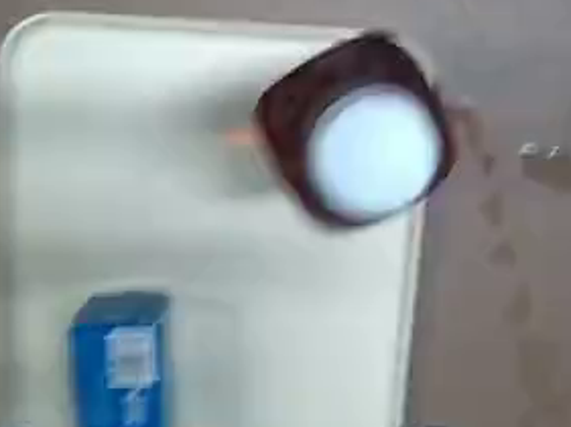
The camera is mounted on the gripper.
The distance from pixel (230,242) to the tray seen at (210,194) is 1.3 inches.
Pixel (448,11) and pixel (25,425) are 15.1 inches apart.
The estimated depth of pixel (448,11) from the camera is 18.8 inches.
